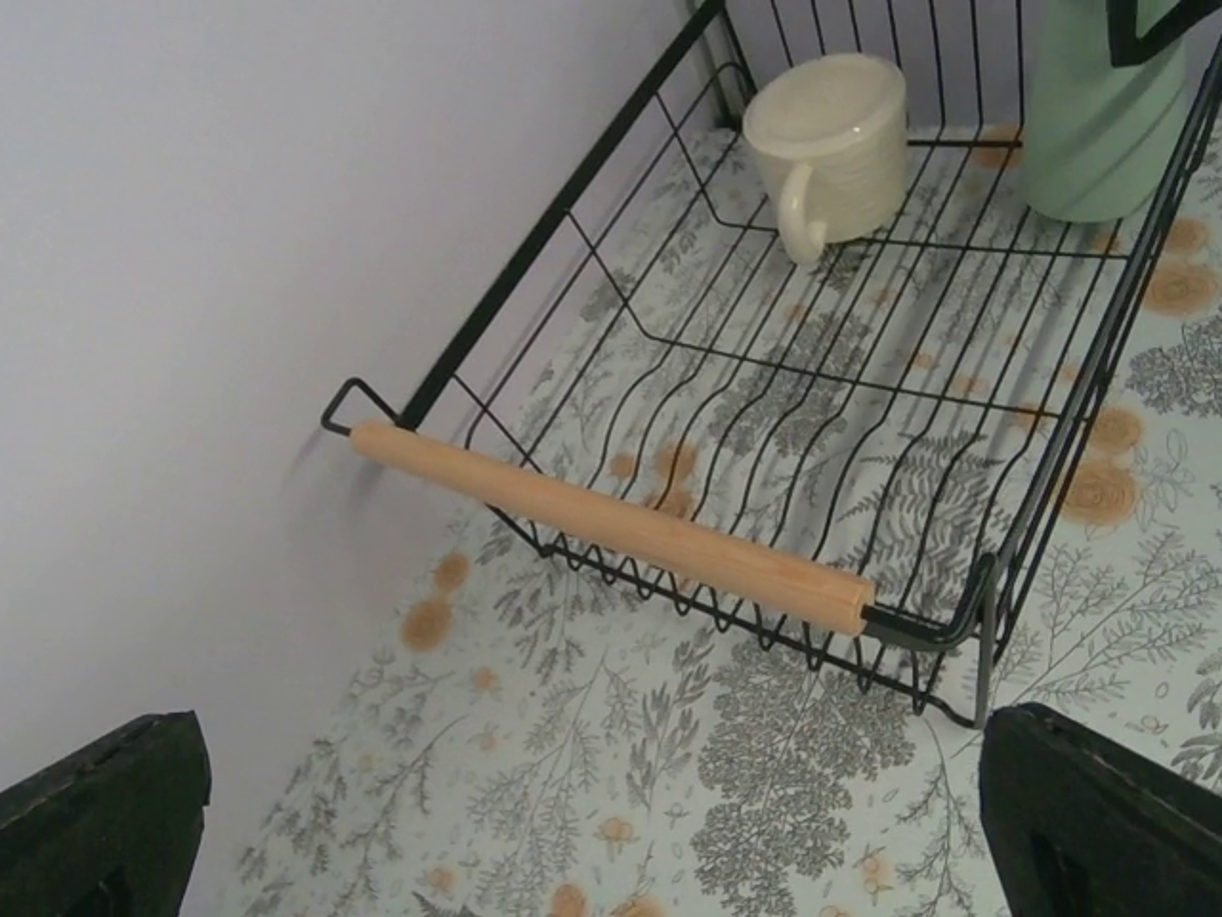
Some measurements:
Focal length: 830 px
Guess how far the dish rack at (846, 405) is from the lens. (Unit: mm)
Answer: 520 millimetres
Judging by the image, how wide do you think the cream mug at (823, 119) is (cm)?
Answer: 8.9 centimetres
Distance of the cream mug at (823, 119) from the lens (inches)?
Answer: 20.3 inches
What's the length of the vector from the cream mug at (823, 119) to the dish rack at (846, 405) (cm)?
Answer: 18.0 centimetres
